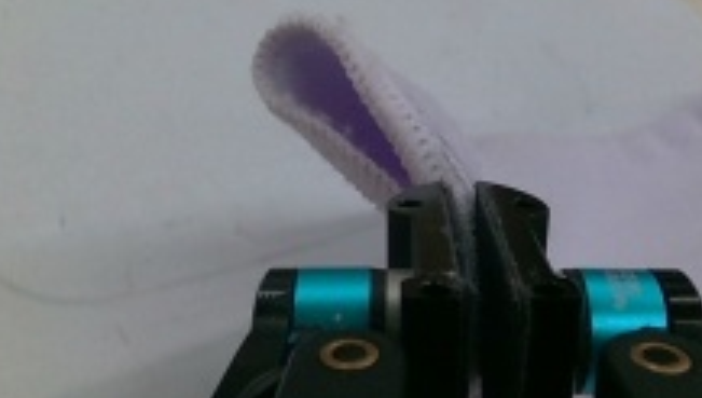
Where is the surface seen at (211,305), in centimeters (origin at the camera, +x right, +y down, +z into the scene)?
(-3.7, 2.9, 19.1)

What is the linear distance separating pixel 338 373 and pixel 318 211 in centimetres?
16.2

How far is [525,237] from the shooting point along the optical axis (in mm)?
89

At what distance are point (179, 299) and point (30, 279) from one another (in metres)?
0.036

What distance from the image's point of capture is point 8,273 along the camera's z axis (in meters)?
0.179

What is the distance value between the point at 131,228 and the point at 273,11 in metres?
0.136

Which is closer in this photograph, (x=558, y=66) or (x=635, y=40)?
(x=558, y=66)

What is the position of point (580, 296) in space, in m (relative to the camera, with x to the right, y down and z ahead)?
(0.026, 0.011, 0.077)

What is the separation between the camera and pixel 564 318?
0.249ft

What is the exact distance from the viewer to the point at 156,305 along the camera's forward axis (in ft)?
0.610

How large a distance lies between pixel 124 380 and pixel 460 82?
199 mm

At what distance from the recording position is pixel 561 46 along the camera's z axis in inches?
14.56

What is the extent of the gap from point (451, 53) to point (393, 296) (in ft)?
0.853

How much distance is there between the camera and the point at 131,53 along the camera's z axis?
252 mm

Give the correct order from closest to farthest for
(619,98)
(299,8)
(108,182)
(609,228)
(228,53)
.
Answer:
(108,182) → (609,228) → (228,53) → (299,8) → (619,98)

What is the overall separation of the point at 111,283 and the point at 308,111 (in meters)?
0.071

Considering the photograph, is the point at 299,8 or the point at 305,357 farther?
the point at 299,8

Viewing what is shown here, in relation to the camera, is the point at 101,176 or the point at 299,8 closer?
the point at 101,176

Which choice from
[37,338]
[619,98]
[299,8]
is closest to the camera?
[37,338]

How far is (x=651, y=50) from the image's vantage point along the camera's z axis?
408mm

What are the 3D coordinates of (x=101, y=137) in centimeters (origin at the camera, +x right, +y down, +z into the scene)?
(-7.6, -1.9, 22.0)

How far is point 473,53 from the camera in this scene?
0.333m

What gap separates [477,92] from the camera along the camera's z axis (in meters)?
0.310
